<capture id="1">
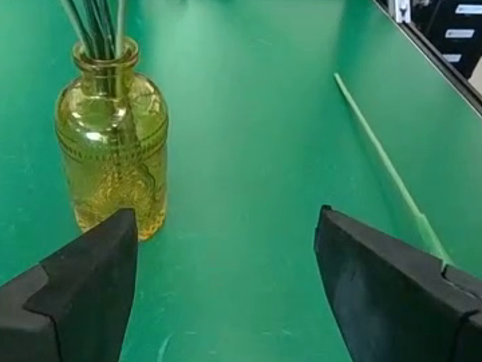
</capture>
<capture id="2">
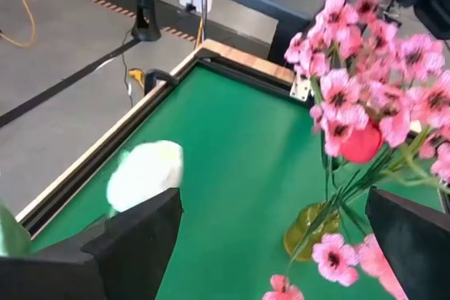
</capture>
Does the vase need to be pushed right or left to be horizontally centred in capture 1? right
